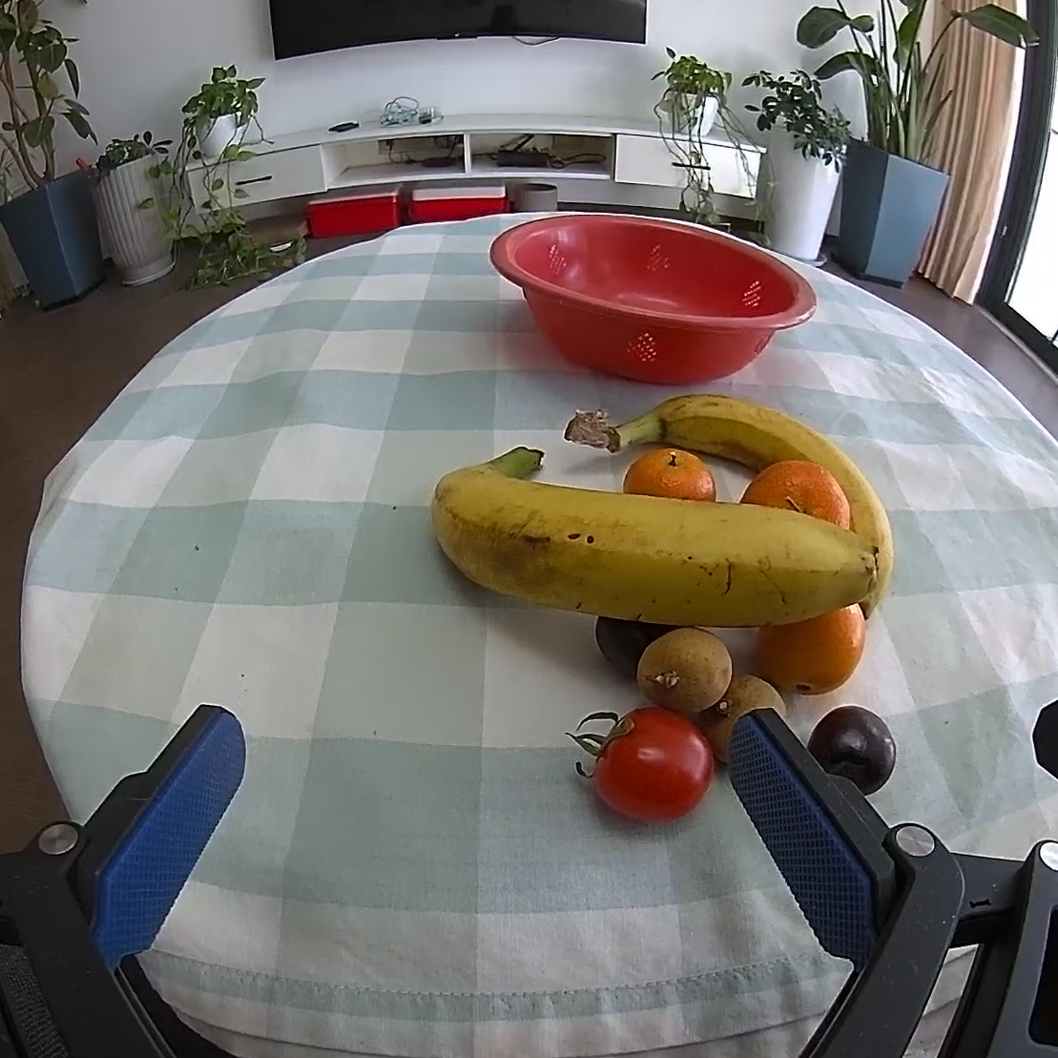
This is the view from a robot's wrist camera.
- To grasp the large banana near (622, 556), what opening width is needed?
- Approximately 35 millimeters.
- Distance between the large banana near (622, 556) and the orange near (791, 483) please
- Approximately 66 millimeters.
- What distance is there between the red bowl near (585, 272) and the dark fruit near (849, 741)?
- Approximately 345 millimeters.
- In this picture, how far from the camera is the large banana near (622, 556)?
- Approximately 158 millimeters.
